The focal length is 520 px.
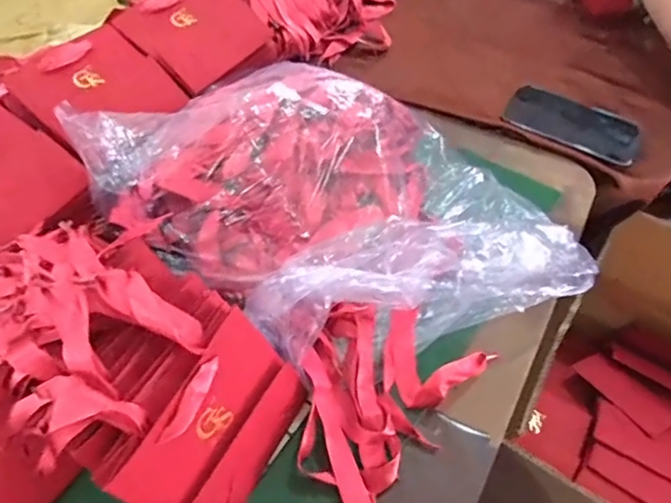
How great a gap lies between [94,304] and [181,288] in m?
0.064

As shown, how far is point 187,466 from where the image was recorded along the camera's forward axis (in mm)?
367

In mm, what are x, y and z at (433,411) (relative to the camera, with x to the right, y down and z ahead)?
(88, 143, 467)

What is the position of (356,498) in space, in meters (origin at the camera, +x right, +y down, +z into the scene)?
(0.017, 0.194, 0.415)

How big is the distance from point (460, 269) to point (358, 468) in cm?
18.1

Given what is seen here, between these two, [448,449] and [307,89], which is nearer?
[448,449]

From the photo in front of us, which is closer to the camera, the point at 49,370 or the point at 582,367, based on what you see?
the point at 49,370

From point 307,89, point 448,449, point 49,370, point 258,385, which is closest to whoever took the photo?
point 49,370

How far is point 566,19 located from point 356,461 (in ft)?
2.323

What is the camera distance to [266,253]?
511 millimetres

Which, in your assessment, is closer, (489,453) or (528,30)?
(489,453)

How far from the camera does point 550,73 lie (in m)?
0.718

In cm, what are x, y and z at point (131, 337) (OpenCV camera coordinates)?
(-15.0, 6.3, 38.7)

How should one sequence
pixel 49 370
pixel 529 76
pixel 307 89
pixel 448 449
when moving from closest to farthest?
1. pixel 49 370
2. pixel 448 449
3. pixel 307 89
4. pixel 529 76

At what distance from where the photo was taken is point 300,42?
2.386 feet

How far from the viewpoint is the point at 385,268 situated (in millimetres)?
434

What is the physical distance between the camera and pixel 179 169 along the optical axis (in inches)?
20.30

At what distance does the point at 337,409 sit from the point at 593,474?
1.427 ft

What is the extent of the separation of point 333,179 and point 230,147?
126 mm

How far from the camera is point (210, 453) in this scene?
0.383 meters

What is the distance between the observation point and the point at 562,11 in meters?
0.785

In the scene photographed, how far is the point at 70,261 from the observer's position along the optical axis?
0.439 metres

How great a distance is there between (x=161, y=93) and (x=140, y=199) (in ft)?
0.464
